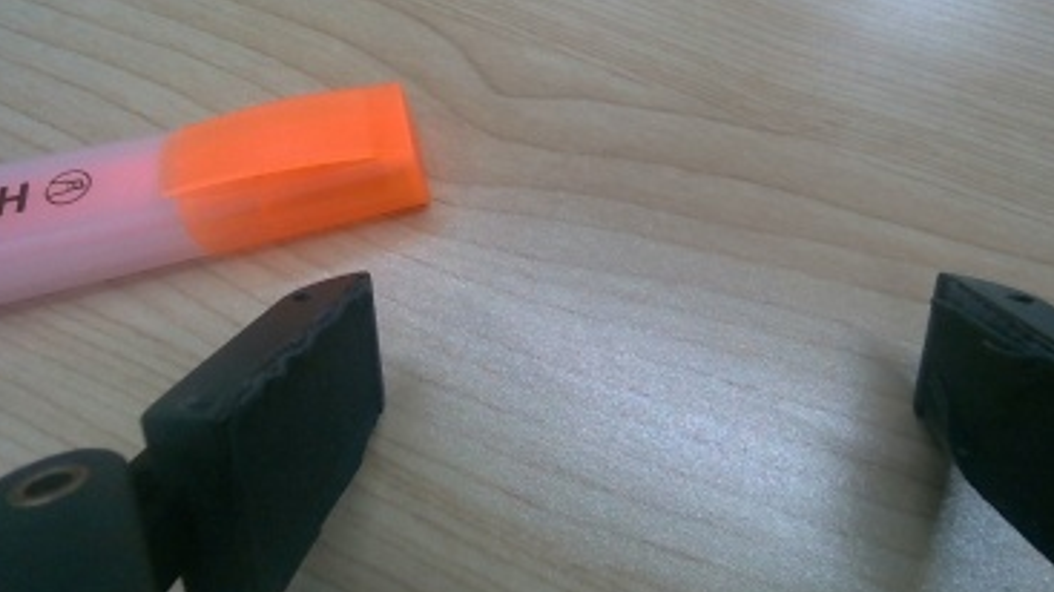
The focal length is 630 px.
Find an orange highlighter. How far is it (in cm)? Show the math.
Position in the image: (202, 205)
Edge pixels: (181, 132), (209, 255)
Span in the image = √((209 - 181)² + (255 - 132)²) = 126 px
Real span ≈ 2.2 cm
Distance from the camera = focal length × real span / span in the image = 630 × 2.2 / 126 = 11.0 cm
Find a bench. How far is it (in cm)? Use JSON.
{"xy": [788, 107], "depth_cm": 13.1}
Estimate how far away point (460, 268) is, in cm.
11.4
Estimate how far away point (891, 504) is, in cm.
9.6
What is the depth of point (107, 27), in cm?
14.2
